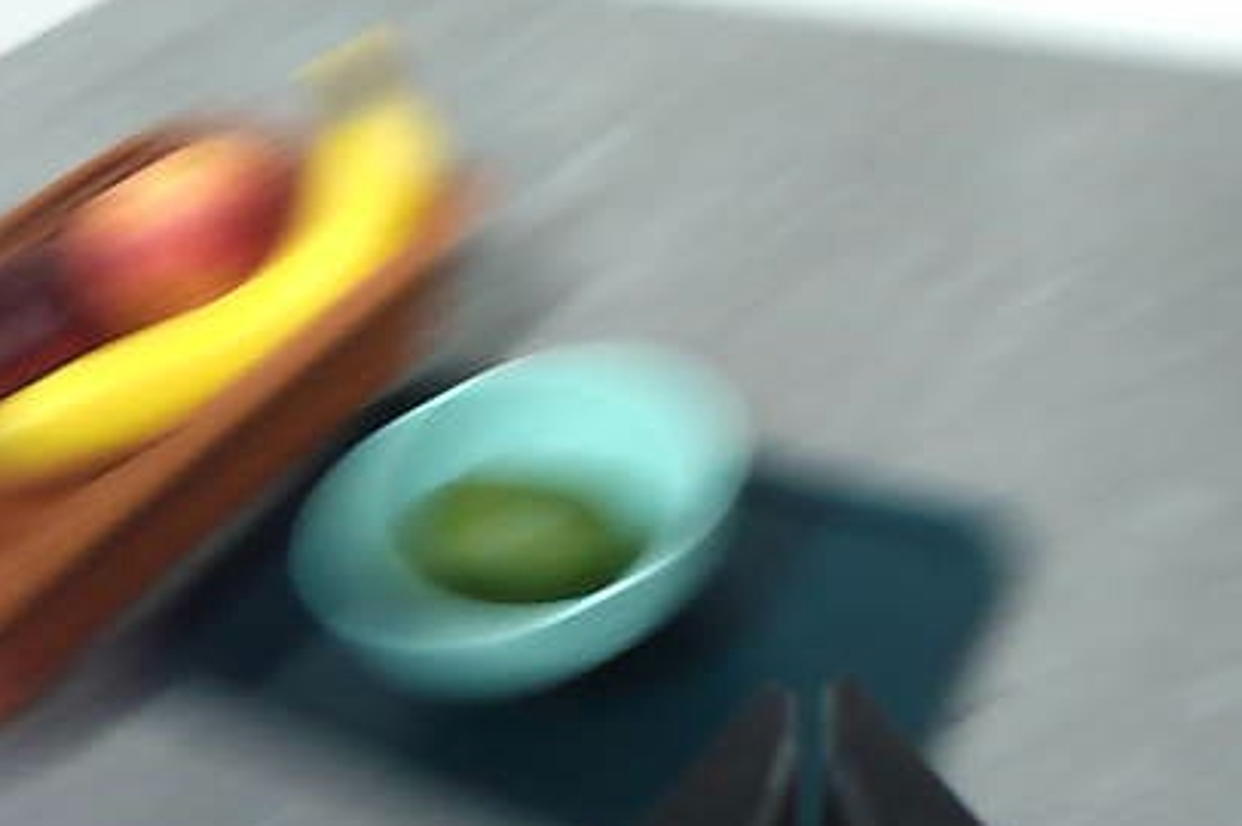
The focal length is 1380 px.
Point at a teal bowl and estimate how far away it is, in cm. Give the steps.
Pixel: (625, 420)
Endpoints: (326, 627), (744, 417)
Apparent size = √((744 − 326)² + (627 − 417)²) = 468 px
True size ≈ 16.9 cm
Distance from the camera = focal length × true size ÷ apparent size = 1380 × 16.9 ÷ 468 = 49.8 cm
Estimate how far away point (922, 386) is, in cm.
54.1
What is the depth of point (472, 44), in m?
0.80
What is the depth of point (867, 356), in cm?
55.9
